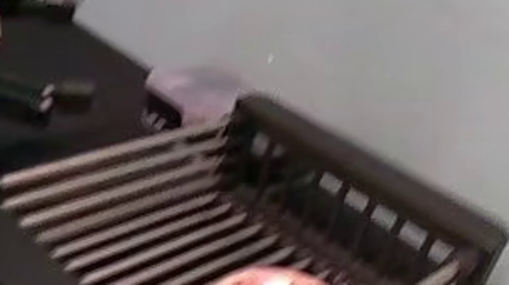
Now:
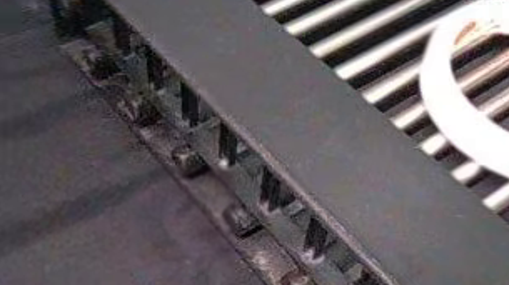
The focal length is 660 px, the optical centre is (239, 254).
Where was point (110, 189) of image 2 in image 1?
out of view
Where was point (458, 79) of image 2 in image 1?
out of view
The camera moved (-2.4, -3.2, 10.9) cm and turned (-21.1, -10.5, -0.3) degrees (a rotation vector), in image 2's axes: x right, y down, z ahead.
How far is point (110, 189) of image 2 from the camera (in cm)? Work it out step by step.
In image 1: out of view, so can't triangulate
Depth by eye ≈ 24.0 cm
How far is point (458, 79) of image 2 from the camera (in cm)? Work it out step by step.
In image 1: out of view, so can't triangulate
Depth by eye ≈ 26.9 cm
